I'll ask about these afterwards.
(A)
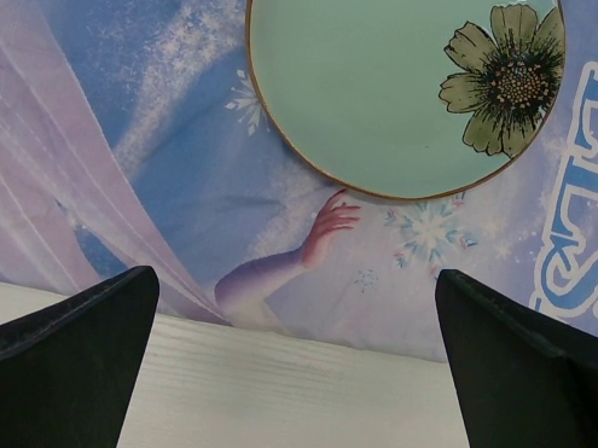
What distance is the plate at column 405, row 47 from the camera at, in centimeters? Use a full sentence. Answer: Relative to the camera, the plate at column 405, row 47 sits at a depth of 29.4 centimeters.
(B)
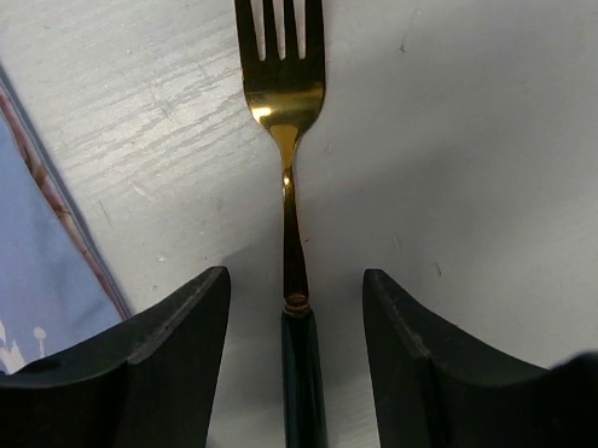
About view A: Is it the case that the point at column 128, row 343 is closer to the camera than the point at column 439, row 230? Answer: Yes
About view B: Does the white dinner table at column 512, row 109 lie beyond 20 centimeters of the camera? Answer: No
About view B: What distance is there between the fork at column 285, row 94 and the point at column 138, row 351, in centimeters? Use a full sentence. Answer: As the crow flies, the fork at column 285, row 94 to the point at column 138, row 351 is 8.3 centimeters.
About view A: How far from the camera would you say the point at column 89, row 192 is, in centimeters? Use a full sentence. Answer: The distance between the lens and the point at column 89, row 192 is 28.1 centimeters.
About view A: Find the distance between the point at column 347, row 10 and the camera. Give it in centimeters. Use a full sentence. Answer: The range from the camera to the point at column 347, row 10 is 29.1 centimeters.
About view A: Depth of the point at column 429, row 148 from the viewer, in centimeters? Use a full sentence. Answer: The point at column 429, row 148 is at a depth of 29.5 centimeters.
